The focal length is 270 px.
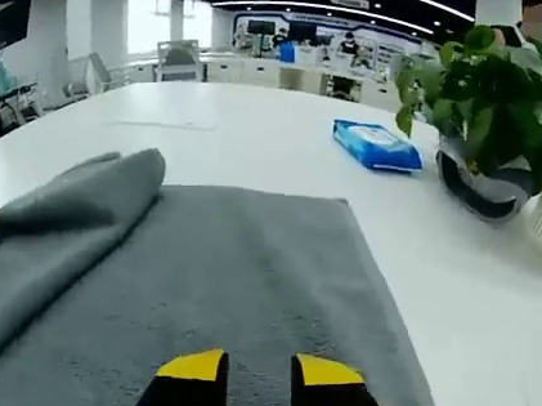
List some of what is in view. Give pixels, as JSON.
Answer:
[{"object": "potted plant", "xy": [501, 116]}, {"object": "large white table", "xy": [501, 322]}]

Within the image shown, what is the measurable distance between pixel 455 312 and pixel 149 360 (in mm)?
236

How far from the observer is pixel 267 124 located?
0.559 m

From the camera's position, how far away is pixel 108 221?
21.0 centimetres

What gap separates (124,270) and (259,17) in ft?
24.070

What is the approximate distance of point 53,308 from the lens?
5.58 inches

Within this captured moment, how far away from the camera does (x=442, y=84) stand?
1.145 ft

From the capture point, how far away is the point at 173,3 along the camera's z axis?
15.083 feet

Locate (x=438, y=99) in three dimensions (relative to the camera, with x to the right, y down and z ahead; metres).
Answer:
(0.271, -0.173, 0.359)

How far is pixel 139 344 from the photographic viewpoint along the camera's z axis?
137mm

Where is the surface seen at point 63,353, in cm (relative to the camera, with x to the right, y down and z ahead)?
(-13.3, 9.4, 11.6)

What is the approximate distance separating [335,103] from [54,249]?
886 mm

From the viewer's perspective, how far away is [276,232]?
0.816 feet

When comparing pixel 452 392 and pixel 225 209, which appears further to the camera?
pixel 225 209

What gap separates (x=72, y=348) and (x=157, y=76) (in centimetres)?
305.1

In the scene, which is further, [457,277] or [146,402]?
[457,277]

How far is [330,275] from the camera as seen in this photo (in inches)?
8.23

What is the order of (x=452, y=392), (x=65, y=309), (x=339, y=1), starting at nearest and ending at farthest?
1. (x=452, y=392)
2. (x=65, y=309)
3. (x=339, y=1)
